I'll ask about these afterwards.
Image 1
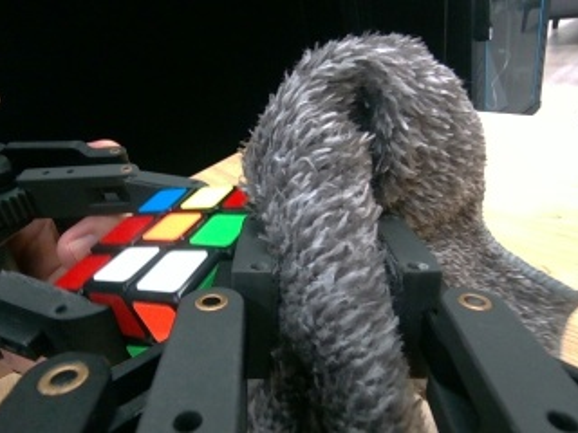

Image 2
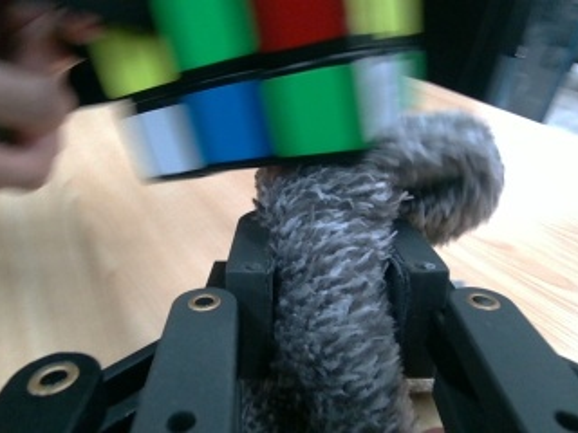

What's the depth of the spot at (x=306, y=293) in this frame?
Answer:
7.6 cm
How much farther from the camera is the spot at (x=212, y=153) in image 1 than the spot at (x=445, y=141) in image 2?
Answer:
112.3 cm
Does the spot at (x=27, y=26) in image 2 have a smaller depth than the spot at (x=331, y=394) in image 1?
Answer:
no
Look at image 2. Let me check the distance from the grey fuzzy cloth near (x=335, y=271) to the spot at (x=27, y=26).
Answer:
15.1 cm
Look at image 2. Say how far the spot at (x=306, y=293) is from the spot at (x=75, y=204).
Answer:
25.4 cm
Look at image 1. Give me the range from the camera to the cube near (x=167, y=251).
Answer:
11.3 cm
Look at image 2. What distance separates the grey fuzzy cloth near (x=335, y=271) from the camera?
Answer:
7.5 cm
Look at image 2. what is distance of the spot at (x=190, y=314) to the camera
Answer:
6.5 cm
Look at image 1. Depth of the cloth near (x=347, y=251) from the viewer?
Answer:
7.6 cm
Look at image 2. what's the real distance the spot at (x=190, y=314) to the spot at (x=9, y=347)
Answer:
17.1 cm
